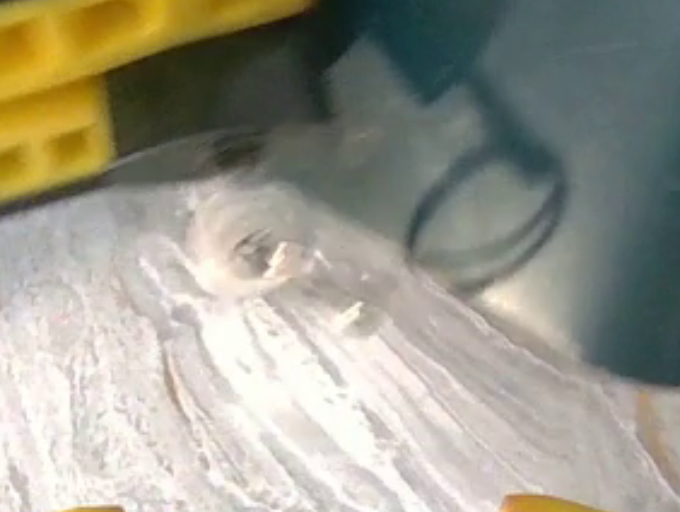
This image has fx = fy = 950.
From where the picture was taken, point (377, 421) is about 24.2 centimeters away.
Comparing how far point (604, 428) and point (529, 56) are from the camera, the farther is point (604, 428).
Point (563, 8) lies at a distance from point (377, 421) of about 15.4 centimeters.
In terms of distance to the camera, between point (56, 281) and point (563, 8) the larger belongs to point (56, 281).
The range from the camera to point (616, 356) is 10.9 centimeters.
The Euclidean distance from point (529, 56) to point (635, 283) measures 2.8 centimeters.
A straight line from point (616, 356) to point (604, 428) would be 11.6 centimeters long.
